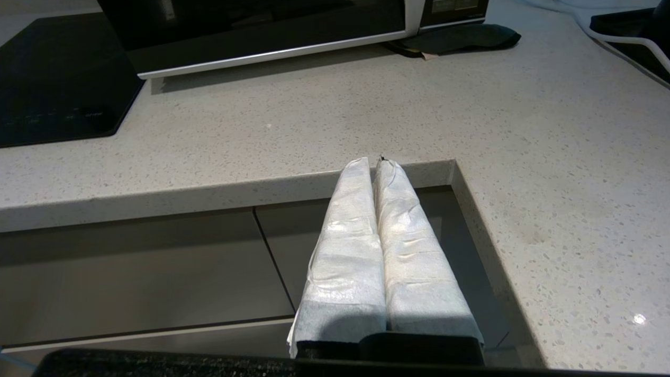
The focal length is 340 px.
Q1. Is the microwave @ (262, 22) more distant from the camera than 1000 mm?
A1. No

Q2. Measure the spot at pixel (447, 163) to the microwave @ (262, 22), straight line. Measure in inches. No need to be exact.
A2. 11 in

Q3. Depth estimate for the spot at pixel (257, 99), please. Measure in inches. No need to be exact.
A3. 17 in

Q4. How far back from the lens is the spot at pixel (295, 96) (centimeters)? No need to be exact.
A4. 42 cm

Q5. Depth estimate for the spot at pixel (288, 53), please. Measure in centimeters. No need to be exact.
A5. 46 cm

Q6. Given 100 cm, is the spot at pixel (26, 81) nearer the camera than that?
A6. Yes

